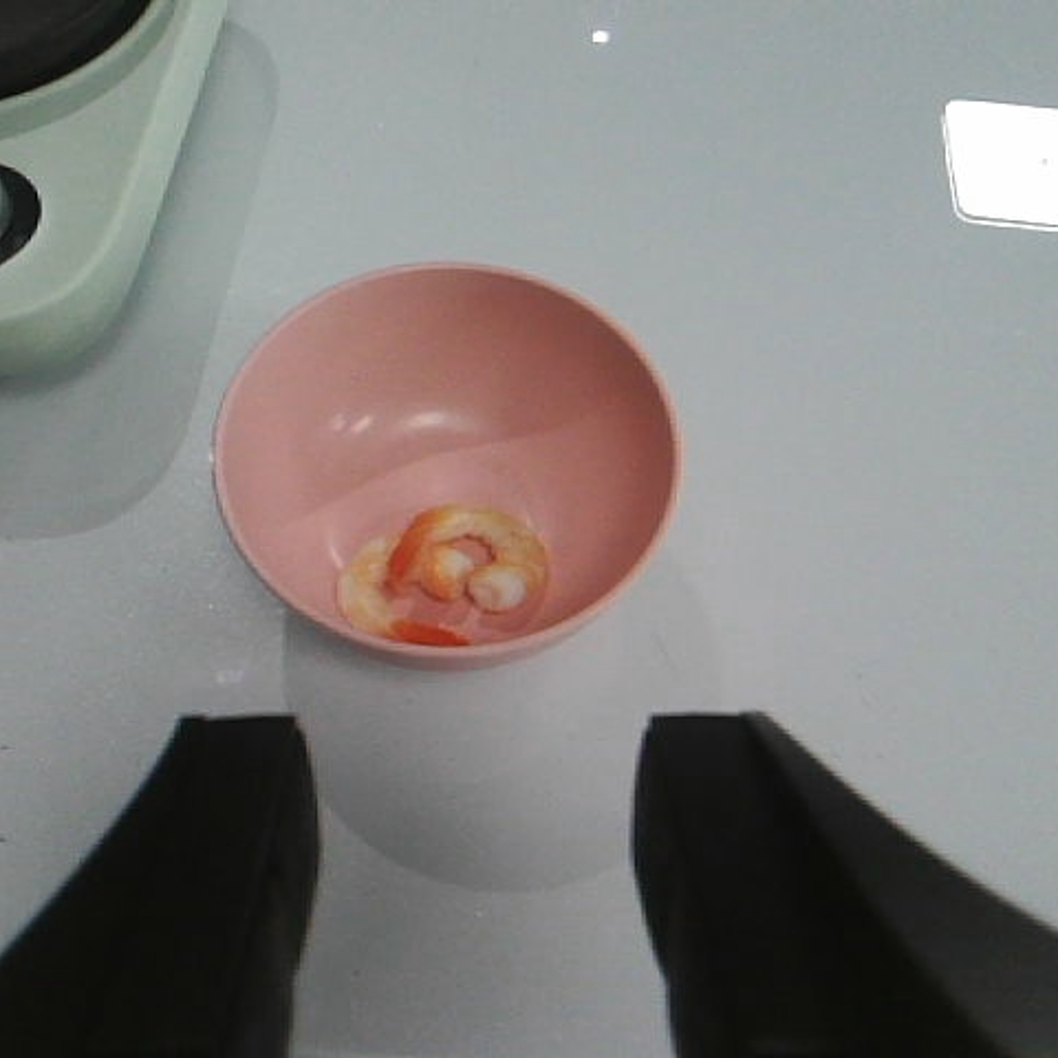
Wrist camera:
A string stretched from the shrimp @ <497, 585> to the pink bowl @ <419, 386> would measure 3.0 inches.
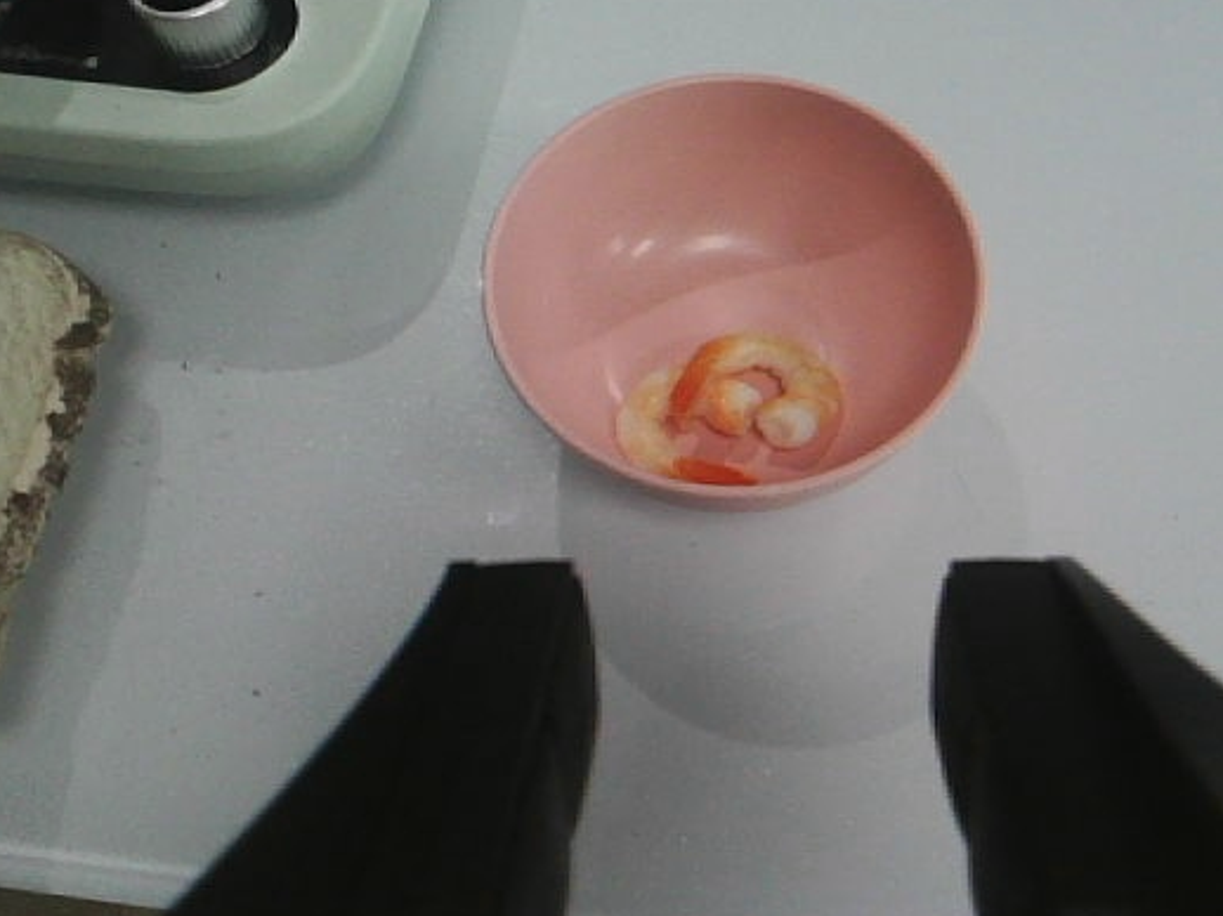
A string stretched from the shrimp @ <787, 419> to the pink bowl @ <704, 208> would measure 2.9 inches.
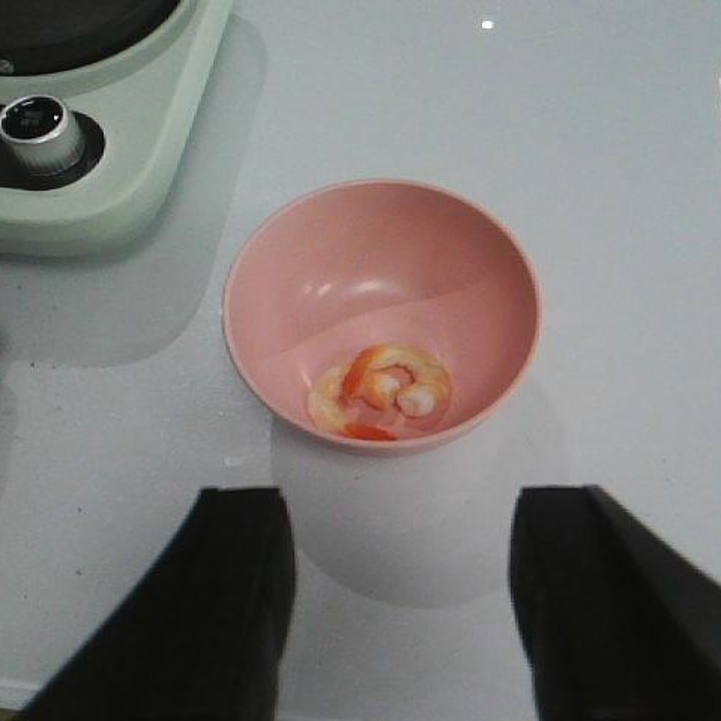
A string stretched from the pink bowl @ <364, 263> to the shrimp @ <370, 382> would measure 2.5 inches.
